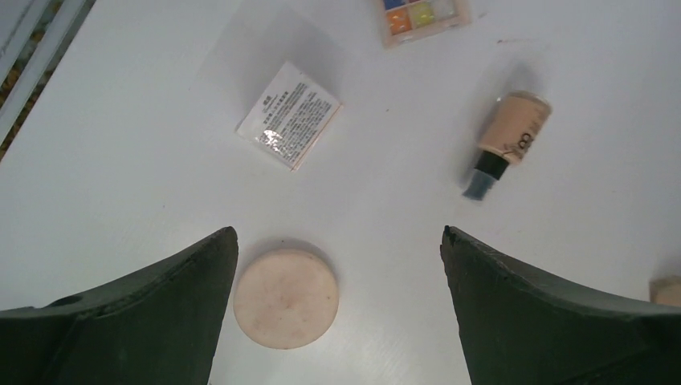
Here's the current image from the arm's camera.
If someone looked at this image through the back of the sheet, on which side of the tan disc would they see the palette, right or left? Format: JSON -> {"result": "left"}
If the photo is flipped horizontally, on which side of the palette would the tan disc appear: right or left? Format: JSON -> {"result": "right"}
